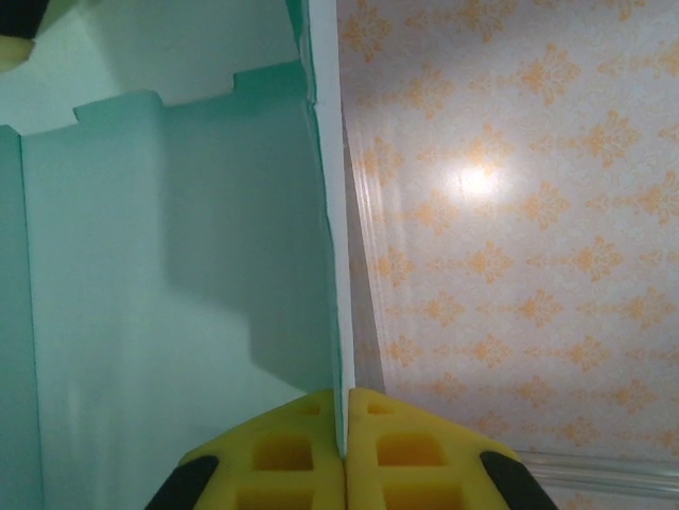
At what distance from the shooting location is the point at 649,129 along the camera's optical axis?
42.4cm

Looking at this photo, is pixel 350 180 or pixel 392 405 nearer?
pixel 392 405

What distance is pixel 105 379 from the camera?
158 mm

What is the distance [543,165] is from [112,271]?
44.8cm

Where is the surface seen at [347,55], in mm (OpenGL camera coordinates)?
(4, 217, -458)

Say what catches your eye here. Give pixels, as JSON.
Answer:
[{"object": "box", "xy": [170, 266]}]

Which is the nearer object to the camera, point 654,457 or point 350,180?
point 350,180

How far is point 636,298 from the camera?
50.3 cm

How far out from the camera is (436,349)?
60.5cm

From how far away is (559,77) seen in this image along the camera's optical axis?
0.422 m

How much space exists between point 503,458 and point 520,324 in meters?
0.543

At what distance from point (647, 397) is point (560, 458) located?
160 mm

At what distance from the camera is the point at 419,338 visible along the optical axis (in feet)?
1.982

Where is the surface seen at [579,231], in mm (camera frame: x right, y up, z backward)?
(278, 24, -485)

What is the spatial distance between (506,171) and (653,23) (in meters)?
0.182

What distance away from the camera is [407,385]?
0.647m

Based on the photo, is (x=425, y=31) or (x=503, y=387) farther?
(x=503, y=387)

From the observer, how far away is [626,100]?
41.7 cm
